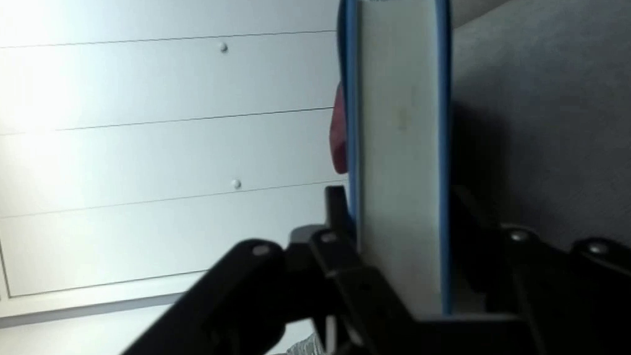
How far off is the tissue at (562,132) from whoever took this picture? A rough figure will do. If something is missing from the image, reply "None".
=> None
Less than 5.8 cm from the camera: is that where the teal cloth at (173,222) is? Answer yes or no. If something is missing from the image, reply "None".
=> None
